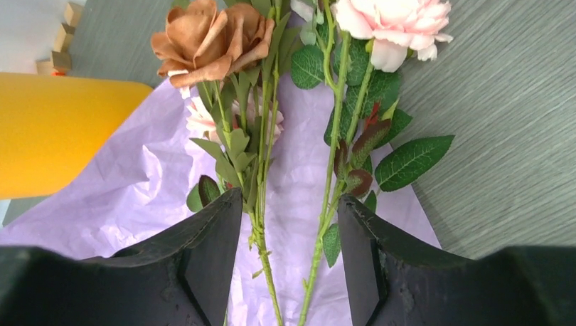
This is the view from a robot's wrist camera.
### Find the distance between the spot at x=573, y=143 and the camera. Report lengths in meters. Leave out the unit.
0.164

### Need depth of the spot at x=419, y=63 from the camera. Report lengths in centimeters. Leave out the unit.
20.6

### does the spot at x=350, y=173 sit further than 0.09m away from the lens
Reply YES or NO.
YES

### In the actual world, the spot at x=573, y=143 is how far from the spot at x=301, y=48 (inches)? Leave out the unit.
6.9

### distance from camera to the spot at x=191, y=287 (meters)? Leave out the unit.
0.077

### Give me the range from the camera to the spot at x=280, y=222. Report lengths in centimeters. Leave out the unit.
28.3

